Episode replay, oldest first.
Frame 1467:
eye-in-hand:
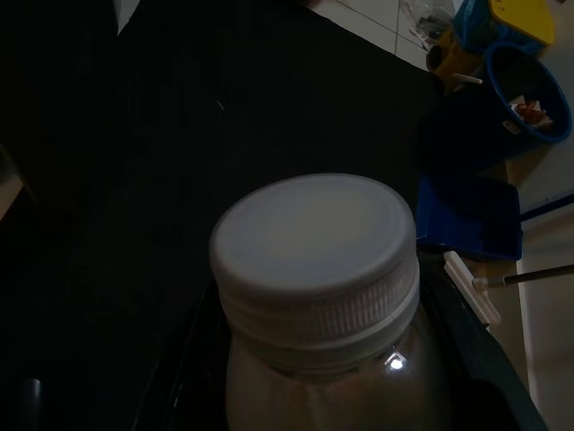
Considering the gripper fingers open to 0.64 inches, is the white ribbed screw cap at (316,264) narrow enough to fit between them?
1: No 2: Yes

1

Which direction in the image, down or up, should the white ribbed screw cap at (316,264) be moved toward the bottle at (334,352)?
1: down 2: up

1

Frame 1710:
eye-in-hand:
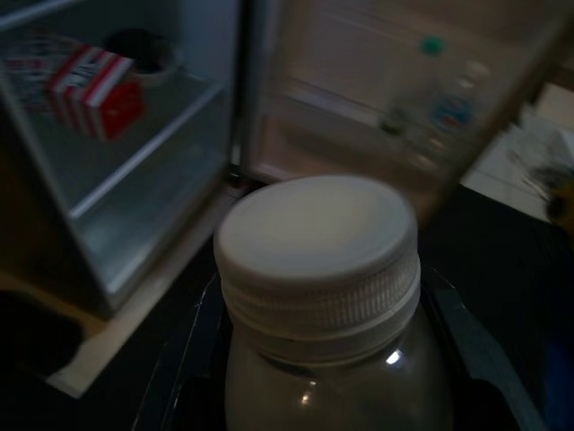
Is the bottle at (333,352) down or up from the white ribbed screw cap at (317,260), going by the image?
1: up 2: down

2

